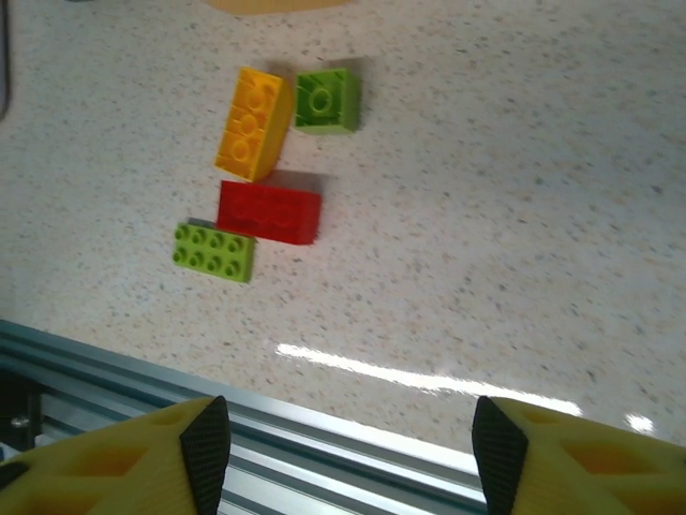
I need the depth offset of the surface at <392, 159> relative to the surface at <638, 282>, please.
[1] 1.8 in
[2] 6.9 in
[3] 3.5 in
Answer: [1] 1.8 in
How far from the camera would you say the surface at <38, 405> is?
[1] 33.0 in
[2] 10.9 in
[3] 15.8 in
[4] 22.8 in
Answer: [3] 15.8 in
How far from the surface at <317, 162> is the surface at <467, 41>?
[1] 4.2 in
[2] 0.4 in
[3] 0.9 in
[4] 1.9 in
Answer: [1] 4.2 in
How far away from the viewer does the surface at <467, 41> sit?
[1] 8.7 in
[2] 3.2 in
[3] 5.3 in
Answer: [1] 8.7 in
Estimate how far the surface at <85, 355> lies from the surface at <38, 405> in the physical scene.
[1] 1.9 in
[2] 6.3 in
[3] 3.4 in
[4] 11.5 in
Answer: [3] 3.4 in
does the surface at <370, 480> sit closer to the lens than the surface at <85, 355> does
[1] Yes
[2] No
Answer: [1] Yes
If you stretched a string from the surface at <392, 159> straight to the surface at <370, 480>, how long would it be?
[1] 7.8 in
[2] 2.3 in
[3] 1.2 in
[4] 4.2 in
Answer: [1] 7.8 in
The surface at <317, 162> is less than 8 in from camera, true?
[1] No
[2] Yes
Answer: [1] No
